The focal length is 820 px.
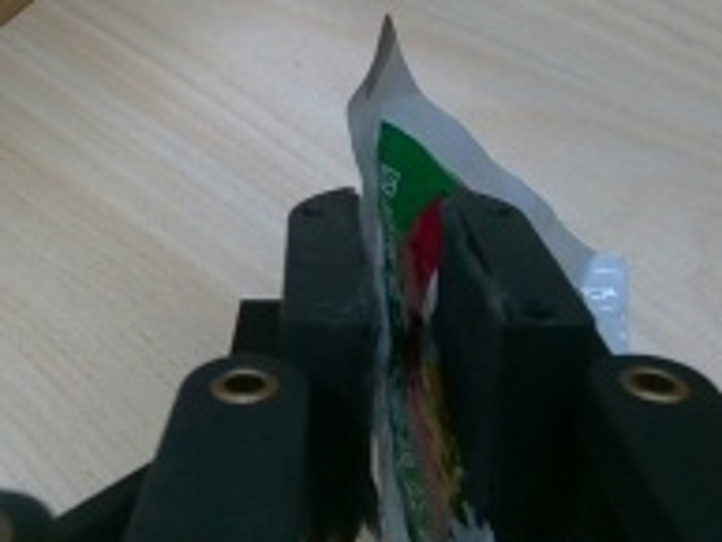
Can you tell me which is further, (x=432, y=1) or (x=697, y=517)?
(x=432, y=1)

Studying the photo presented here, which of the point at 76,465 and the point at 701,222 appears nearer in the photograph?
the point at 76,465

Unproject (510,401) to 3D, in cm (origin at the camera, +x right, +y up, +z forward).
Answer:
(1.3, -1.1, 7.4)

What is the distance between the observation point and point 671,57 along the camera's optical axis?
18.2cm

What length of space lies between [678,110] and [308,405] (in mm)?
138

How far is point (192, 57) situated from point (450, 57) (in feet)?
0.197

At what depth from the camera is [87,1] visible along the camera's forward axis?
0.195 m

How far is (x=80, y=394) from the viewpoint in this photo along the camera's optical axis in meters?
0.148

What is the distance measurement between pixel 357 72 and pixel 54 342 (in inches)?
3.41

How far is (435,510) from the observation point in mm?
91

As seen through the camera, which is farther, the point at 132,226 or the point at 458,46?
the point at 458,46

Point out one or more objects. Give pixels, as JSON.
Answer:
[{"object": "tea sachet", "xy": [432, 218]}]

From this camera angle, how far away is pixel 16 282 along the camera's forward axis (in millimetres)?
159

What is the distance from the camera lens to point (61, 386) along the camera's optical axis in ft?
0.489

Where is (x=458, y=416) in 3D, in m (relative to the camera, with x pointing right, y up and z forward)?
(0.010, -0.015, 0.084)

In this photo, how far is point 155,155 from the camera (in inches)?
6.80

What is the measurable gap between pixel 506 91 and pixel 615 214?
37 mm

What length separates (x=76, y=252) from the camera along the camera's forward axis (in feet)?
0.531
